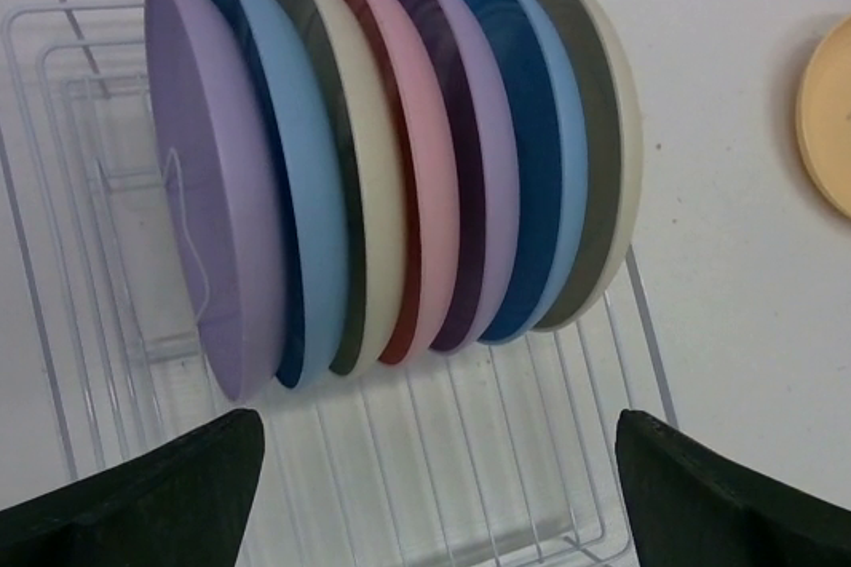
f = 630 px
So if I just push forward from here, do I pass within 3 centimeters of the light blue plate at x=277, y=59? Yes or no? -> no
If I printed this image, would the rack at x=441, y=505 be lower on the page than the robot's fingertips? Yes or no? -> yes
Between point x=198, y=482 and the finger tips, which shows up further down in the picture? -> point x=198, y=482
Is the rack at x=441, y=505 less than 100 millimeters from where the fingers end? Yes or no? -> no
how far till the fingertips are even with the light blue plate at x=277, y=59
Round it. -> 0.14 meters
